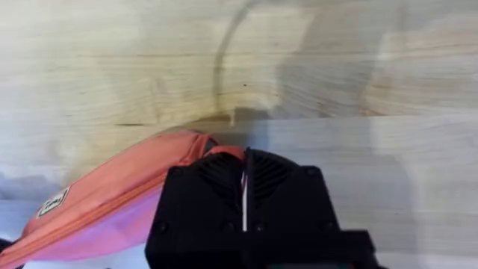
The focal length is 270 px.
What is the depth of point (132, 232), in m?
0.24
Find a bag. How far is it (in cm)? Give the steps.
Pixel: (92, 221)
Edge pixels: (95, 168), (141, 242)
Size in the image = √((141 − 95)² + (242 − 168)²) = 87 px
Real size ≈ 8.0 cm
Depth = focal length × real size / size in the image = 270 × 8.0 / 87 = 24.8 cm
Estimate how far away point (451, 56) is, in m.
0.21
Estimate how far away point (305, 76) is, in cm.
23.5
